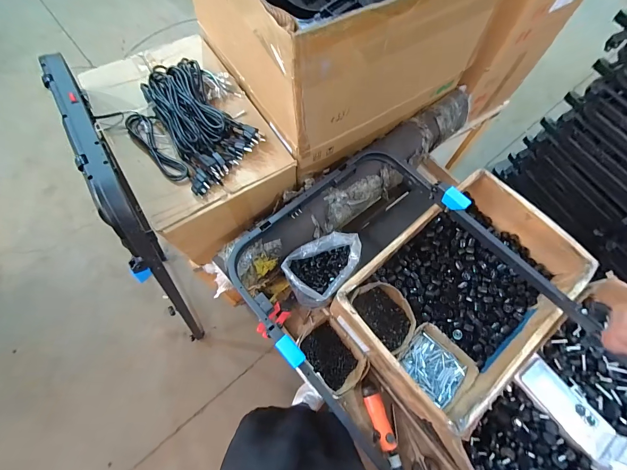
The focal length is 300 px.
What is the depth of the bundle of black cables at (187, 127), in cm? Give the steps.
Endpoints: (143, 82), (235, 165)
Actual size ~ 29.2 cm
Size in pixels = sqrt((235 - 143)**2 + (165 - 82)**2) = 124 px
Distance = focal length * actual size / size in pixels = 300 * 29.2 / 124 = 70.6 cm
